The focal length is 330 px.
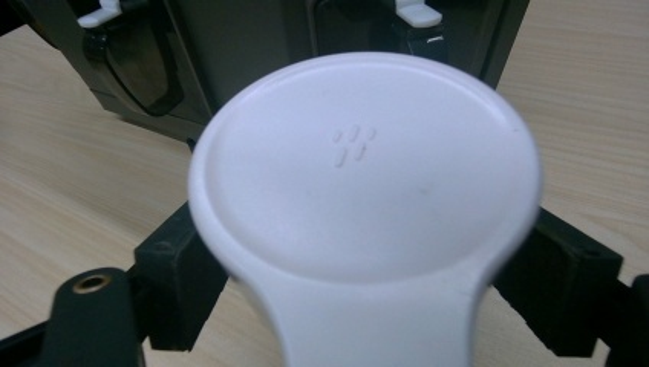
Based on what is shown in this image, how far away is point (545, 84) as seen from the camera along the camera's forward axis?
30.8 cm

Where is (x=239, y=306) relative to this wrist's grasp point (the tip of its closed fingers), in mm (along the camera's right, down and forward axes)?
(-57, 64, 76)

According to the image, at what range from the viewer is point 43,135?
311mm

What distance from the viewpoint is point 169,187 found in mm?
255

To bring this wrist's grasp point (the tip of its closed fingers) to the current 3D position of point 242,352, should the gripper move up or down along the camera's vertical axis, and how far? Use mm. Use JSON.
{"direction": "down", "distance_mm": 83}

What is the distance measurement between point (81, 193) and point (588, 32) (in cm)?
51.9

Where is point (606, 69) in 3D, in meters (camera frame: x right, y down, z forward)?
(0.271, -0.109, 0.316)

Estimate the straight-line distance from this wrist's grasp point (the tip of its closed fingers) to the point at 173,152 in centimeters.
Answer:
21.6

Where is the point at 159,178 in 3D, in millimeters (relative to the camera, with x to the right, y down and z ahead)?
(-130, -4, 262)

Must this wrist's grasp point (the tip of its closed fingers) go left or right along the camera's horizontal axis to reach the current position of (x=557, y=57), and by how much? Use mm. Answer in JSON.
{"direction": "right", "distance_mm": 229}

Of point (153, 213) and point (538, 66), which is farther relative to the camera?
point (538, 66)

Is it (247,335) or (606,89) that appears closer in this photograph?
(247,335)

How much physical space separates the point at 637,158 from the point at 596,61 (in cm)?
13.7

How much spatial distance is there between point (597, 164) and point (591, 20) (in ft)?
0.803

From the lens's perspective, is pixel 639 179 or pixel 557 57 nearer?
pixel 639 179

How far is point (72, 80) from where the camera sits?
1.227ft

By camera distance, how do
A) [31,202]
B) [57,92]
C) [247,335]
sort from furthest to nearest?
[57,92], [31,202], [247,335]

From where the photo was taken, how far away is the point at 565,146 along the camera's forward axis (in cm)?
25.6

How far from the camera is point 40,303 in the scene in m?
0.199

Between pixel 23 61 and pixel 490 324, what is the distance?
566 mm

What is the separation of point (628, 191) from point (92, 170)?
15.77 inches

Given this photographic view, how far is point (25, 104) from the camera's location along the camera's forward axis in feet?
1.141

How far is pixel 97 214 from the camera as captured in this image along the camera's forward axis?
9.48 inches

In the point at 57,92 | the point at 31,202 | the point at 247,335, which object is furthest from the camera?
the point at 57,92

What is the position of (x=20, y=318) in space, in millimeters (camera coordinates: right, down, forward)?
(-177, 79, 194)

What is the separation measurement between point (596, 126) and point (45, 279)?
0.416 meters

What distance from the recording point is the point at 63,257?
219 mm
